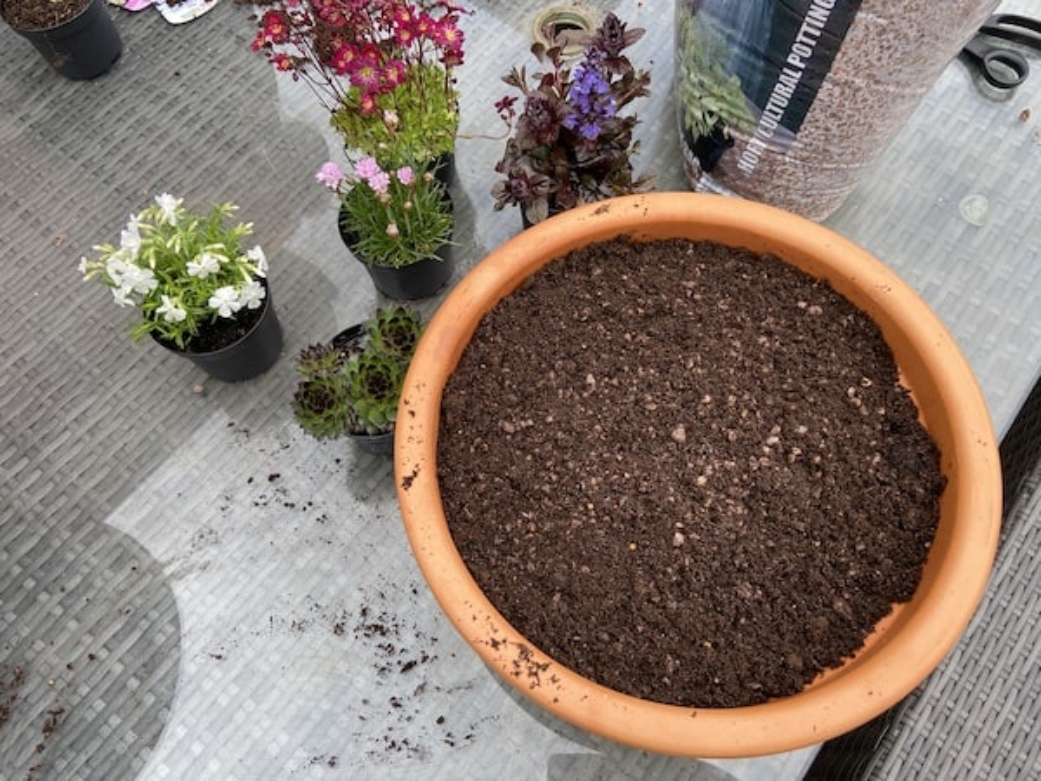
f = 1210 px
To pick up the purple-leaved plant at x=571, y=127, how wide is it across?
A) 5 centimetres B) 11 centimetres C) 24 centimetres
B) 11 centimetres
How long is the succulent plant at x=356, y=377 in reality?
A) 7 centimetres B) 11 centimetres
B) 11 centimetres
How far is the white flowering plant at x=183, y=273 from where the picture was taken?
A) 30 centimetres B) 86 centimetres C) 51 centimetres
B) 86 centimetres
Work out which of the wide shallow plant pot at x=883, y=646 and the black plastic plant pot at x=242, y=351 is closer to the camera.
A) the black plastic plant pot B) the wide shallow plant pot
B) the wide shallow plant pot
